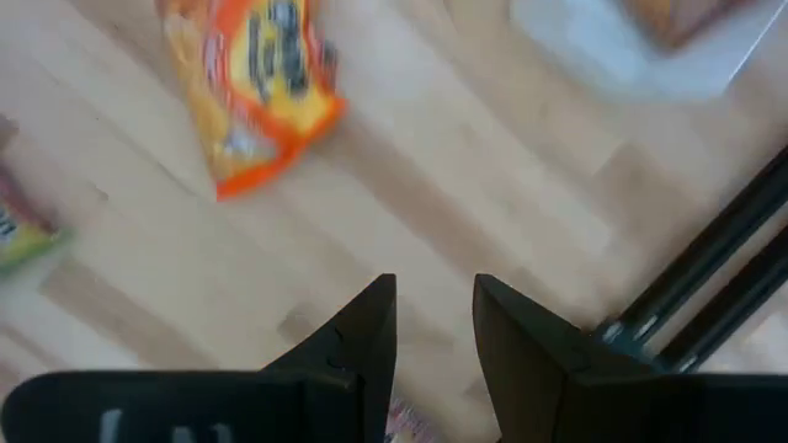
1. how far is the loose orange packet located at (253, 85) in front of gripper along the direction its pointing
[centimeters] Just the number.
16.6
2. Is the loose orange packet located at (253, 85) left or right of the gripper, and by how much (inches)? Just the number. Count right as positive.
-4.0
